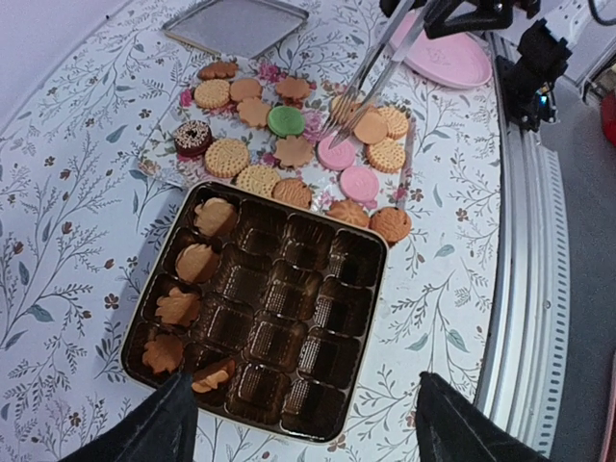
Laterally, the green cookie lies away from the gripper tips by 2.4 cm left.
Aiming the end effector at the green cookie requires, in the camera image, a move up.
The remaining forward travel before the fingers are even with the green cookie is 31.7 cm.
